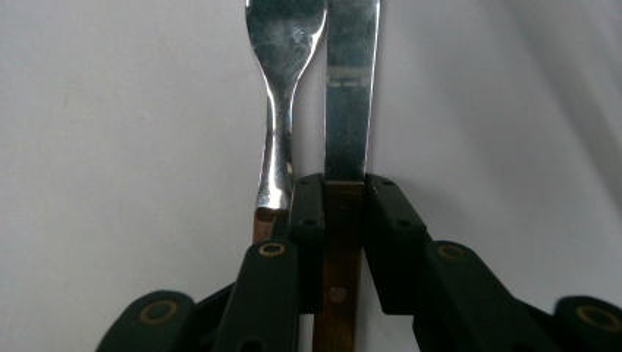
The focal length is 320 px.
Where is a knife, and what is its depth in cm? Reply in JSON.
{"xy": [346, 74], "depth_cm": 8.0}
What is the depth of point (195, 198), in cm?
10.7
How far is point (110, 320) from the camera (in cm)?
11.9
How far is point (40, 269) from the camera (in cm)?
11.6
